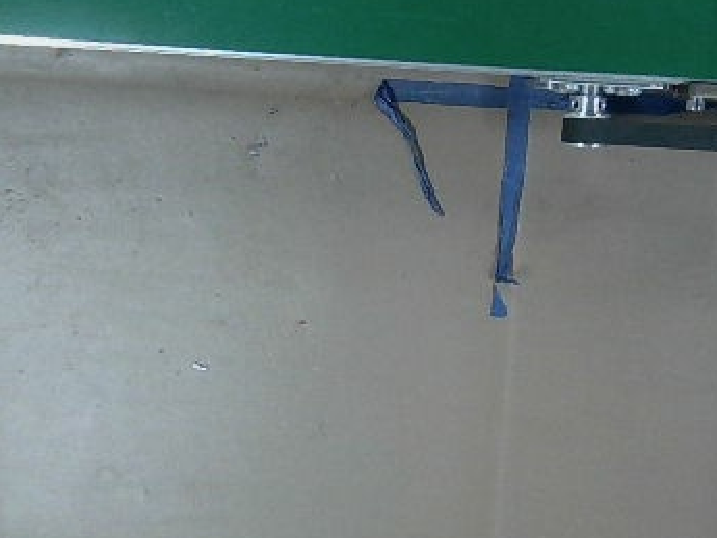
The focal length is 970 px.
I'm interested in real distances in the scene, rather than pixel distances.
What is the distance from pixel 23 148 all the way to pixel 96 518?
18.0 centimetres

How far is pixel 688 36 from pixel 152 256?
0.256 metres

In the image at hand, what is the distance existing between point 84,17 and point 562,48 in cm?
18.2

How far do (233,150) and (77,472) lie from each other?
0.569ft

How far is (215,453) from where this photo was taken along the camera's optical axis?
1.545 ft

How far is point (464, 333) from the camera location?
1.490 feet

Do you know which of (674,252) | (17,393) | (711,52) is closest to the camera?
(711,52)

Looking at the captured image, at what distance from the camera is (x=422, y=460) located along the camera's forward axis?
0.464 metres

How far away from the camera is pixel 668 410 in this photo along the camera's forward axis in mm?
452

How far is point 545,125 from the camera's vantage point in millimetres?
437

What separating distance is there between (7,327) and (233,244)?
115 millimetres

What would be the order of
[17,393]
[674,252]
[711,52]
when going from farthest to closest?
[17,393] → [674,252] → [711,52]

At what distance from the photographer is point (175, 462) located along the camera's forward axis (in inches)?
18.62

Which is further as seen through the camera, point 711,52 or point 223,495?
point 223,495

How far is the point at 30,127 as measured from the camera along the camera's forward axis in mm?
454

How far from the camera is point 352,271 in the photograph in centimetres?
45.4

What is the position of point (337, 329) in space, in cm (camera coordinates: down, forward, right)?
(2.8, 45.8, -1.0)

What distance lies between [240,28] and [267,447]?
0.664 ft

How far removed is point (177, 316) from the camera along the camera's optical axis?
18.21 inches

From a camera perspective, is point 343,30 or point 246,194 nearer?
point 343,30

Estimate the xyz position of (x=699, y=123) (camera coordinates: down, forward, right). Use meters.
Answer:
(-0.059, 0.384, 0.138)

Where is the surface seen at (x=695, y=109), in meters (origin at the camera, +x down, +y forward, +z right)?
(-0.062, 0.366, 0.130)
